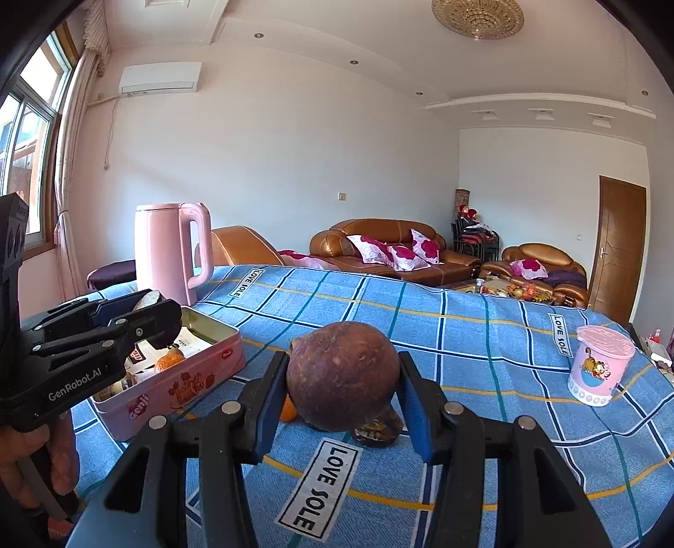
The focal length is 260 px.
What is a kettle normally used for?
It is normally used for boiling water.
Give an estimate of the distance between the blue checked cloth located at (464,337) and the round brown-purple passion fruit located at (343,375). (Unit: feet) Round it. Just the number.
1
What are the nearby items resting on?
They are resting on a surface covered with a blue checked cloth.
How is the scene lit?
The room is brightly lit, with daylight coming through a window on the left.
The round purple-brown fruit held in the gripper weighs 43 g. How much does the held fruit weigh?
The held fruit weighs 43 g.
